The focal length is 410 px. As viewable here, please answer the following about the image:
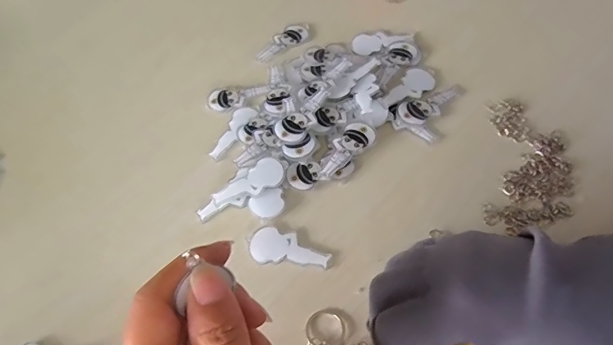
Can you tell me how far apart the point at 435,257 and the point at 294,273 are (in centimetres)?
10.5

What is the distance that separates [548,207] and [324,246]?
0.511 ft

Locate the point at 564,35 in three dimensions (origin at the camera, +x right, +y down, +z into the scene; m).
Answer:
(0.288, -0.153, 0.463)

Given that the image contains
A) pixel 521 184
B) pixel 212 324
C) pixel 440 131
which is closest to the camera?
pixel 212 324

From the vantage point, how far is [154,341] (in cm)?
14.7

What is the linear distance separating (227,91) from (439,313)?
0.26 metres

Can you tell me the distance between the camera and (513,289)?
0.599 ft

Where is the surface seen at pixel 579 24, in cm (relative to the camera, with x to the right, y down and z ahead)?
(29.2, -15.9, 44.4)

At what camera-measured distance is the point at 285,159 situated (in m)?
0.32

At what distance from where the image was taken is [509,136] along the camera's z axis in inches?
12.49

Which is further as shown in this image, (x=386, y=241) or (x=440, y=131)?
(x=440, y=131)

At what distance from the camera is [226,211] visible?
0.31 m

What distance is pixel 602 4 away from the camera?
0.41m

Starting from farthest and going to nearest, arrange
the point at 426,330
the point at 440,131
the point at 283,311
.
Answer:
the point at 440,131, the point at 283,311, the point at 426,330

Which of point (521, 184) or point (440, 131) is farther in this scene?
point (440, 131)

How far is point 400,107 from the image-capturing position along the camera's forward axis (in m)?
0.34

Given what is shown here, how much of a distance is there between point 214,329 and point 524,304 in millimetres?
130

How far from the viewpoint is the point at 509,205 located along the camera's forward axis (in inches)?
11.33

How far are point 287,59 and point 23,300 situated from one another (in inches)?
11.24

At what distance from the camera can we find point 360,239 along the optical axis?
287 millimetres

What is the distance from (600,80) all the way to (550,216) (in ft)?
0.93

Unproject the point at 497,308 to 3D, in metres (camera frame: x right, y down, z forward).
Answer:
(0.082, 0.059, 0.179)
